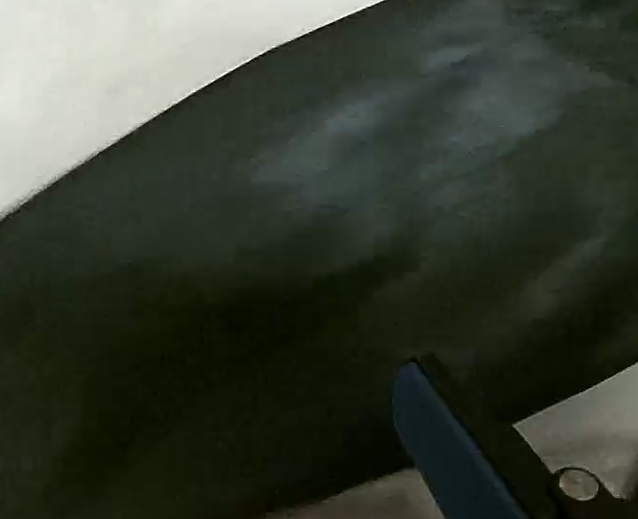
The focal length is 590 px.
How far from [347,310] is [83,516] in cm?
11.1

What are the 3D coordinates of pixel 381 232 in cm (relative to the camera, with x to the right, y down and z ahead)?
(1.9, -0.8, 18.1)

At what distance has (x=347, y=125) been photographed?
181 millimetres

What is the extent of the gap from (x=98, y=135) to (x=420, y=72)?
11.2 centimetres

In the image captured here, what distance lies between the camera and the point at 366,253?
7.10 inches

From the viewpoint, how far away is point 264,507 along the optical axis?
0.17 metres

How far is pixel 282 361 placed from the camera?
17.6 cm

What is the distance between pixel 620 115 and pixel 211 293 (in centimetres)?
15.2

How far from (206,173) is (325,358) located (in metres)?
0.07

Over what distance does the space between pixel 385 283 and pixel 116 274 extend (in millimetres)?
83

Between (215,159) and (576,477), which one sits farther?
(215,159)

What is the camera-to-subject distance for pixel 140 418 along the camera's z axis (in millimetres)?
174

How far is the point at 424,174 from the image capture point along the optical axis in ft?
0.59

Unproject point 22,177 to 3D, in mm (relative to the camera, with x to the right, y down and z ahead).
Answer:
(-104, -28, 189)

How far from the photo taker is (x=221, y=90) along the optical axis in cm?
18.4

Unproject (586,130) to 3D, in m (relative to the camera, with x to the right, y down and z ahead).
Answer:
(0.094, -0.039, 0.184)

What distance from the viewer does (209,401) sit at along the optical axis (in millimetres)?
175

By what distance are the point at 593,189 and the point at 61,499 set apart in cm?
20.4

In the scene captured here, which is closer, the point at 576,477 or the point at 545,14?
the point at 576,477

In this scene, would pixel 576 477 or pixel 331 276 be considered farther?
pixel 331 276

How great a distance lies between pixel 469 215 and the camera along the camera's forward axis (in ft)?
0.59
